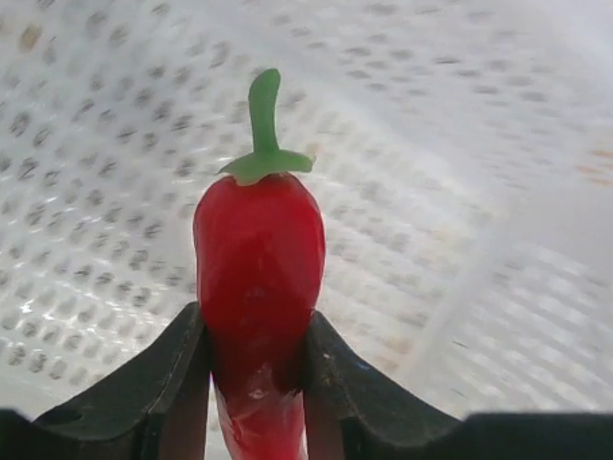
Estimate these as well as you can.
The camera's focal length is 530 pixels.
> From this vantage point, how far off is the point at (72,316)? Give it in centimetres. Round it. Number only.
23
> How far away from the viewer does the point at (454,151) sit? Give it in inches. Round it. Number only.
11
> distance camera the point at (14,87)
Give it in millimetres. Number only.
200
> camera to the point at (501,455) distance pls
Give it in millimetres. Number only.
32
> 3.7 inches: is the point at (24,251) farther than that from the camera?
Yep.
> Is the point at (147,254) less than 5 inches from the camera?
Nope.
